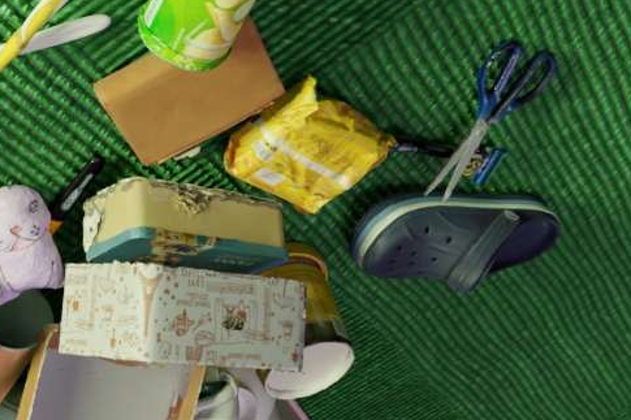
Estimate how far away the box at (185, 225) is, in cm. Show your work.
Opposite edges: (83, 217), (283, 232)
Actual size across the view ≈ 17.3 cm
Size in the image = √((283 - 83)² + (232 - 217)²) = 201 px
Focal length ≈ 1190 px
Depth = focal length · actual size / size in the image = 1190 · 17.3 / 201 = 102.4 cm
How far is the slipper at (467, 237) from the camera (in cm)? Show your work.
Opposite edges: (349, 241), (555, 241)
Actual size across the view ≈ 20.4 cm
Size in the image = 555 - 349 = 206 px
Depth = focal length · actual size / size in the image = 1190 · 20.4 / 206 = 117.8 cm
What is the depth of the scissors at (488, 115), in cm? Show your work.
Opposite edges: (548, 50), (423, 193)
Actual size across the view ≈ 17.2 cm
Size in the image = √((548 - 423)² + (193 - 50)²) = 190 px
Depth = focal length · actual size / size in the image = 1190 · 17.2 / 190 = 107.7 cm
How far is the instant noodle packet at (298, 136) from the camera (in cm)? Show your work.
Opposite edges: (258, 115), (352, 186)
Actual size across the view ≈ 10.1 cm
Size in the image = √((352 - 258)² + (186 - 115)²) = 118 px
Depth = focal length · actual size / size in the image = 1190 · 10.1 / 118 = 101.9 cm
